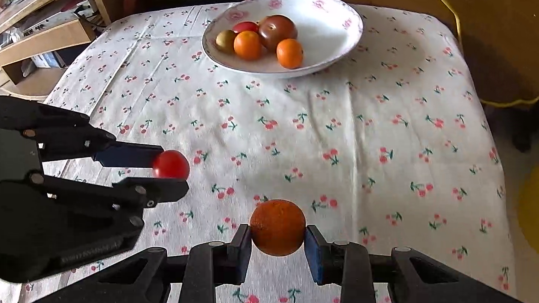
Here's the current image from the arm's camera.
The estimated width of the brown fruit seen at x=277, y=221 is 2.5 centimetres.
Of the brown fruit seen at x=277, y=221 and the dark tomato seen at x=277, y=28, the camera is closer to the brown fruit.
The range from the camera to the red tomato seen at x=170, y=164 is 16.9 centimetres.
